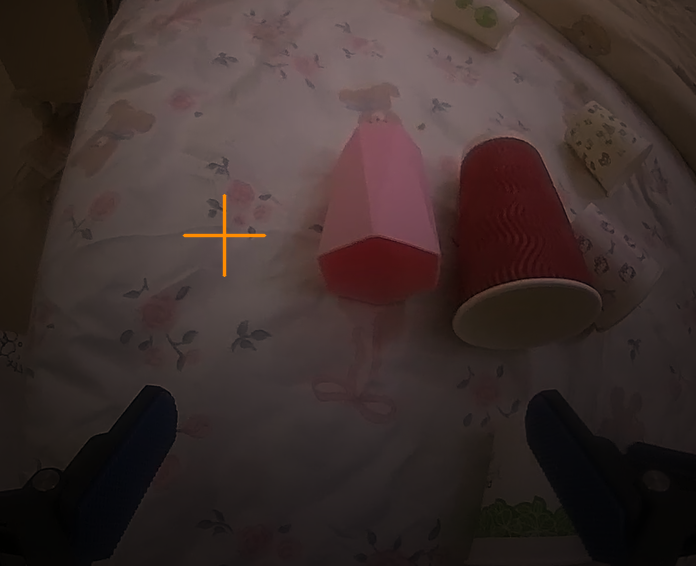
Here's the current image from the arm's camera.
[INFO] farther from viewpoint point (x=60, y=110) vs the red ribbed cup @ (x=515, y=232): point (x=60, y=110)
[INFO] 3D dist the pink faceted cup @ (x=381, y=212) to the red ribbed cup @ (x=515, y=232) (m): 0.07
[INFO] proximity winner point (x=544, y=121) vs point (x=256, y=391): point (x=256, y=391)
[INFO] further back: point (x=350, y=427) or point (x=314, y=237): point (x=314, y=237)
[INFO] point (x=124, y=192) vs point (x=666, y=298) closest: point (x=124, y=192)
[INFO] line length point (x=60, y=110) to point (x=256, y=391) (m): 0.93
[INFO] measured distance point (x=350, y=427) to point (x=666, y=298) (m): 0.31
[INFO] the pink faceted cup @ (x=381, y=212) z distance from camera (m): 0.20
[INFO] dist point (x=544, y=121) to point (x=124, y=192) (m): 0.37
